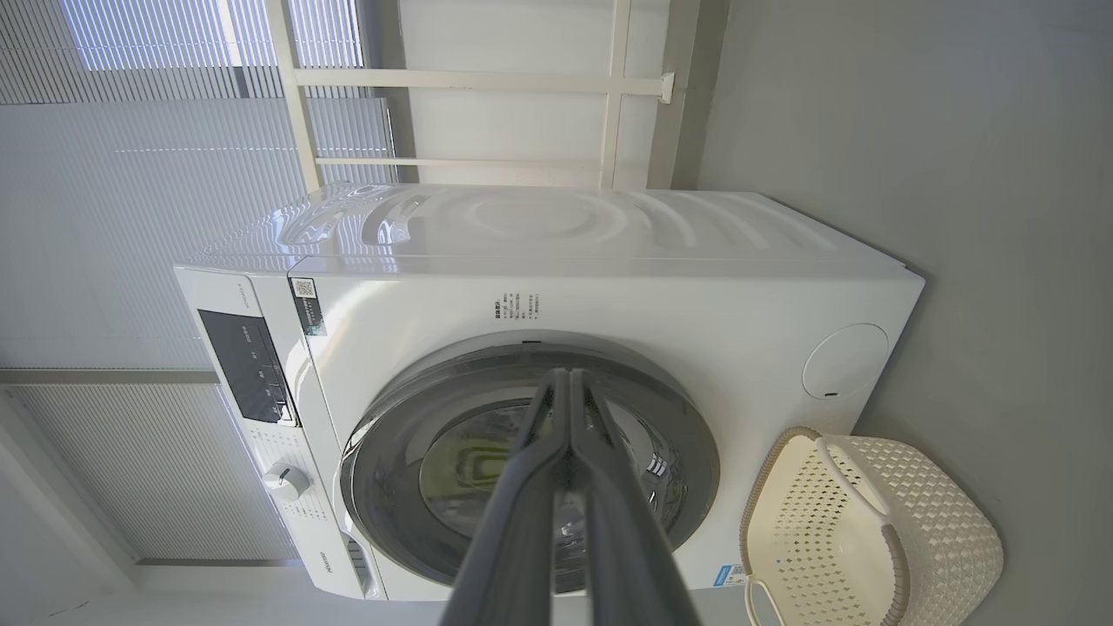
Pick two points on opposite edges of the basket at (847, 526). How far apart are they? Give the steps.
True size ≈ 29.3 cm
Opposite edges: (741, 526), (993, 526)
Size in the image = 993 − 741 = 252 px
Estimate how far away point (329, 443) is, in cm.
50.0
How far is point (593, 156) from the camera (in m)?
1.089
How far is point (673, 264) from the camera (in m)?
0.434
